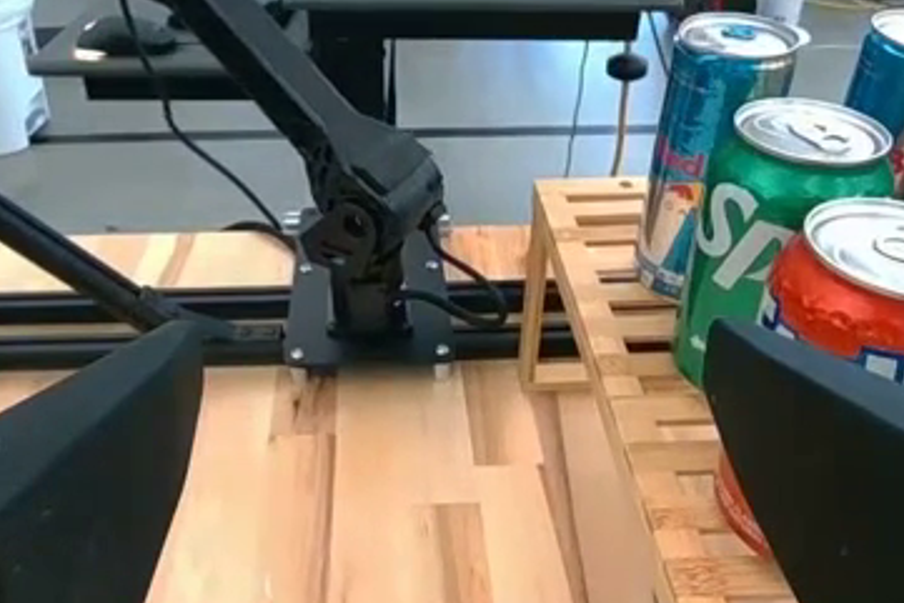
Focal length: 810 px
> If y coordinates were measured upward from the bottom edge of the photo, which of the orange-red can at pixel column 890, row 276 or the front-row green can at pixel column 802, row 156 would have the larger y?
The front-row green can
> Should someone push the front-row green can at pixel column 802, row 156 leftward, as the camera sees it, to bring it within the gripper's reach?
Yes
